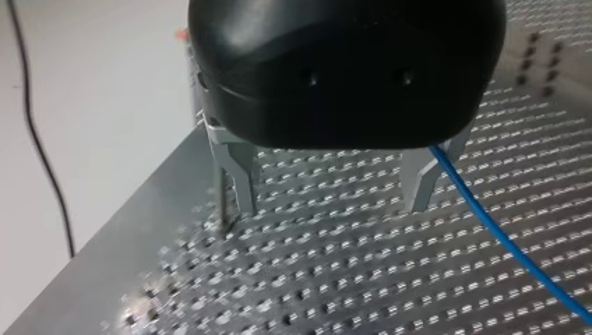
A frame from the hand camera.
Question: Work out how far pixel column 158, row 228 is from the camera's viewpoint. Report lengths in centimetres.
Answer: 31.6cm, roughly.

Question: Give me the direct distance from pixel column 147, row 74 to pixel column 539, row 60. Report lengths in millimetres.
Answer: I'd say 435mm.

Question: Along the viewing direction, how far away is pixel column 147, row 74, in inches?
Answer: That's 15.9in.

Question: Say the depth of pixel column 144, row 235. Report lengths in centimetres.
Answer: Estimated at 31.2cm.

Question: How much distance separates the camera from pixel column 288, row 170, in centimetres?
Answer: 36.1cm.

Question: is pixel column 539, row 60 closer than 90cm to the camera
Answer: Yes

